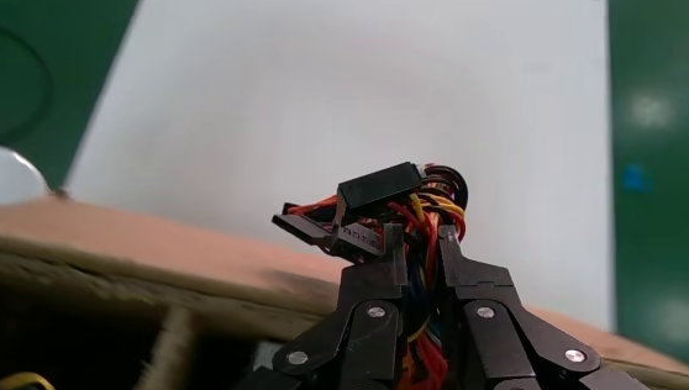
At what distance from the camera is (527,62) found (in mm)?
749

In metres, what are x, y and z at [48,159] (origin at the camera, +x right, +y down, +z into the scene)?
(-0.281, -0.032, 0.537)

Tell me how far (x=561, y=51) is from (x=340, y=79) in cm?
34.4

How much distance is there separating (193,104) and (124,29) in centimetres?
11.0

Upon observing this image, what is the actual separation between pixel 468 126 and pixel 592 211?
19.8 cm

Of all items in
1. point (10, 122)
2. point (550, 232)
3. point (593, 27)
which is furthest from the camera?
point (593, 27)

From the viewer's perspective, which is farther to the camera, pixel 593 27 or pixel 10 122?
pixel 593 27

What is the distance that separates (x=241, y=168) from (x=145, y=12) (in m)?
0.206

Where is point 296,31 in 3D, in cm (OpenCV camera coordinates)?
(-5.5, -19.4, 66.7)

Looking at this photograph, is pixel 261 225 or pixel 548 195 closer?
pixel 261 225

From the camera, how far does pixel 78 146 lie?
0.549 m

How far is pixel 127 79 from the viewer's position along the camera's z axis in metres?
0.589

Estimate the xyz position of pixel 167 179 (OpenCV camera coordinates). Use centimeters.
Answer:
(-17.8, -1.4, 56.1)

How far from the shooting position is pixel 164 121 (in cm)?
58.3

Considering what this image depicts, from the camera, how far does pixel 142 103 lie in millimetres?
584

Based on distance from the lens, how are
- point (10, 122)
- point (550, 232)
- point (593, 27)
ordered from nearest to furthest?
point (10, 122), point (550, 232), point (593, 27)

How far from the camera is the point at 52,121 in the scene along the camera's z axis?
55.2 centimetres

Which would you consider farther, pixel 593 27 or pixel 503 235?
pixel 593 27

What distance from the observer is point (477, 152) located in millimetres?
672

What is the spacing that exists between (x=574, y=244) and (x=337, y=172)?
1.030ft

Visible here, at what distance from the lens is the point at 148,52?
60.8 cm

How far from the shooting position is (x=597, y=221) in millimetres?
678

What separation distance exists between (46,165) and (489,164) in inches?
19.08
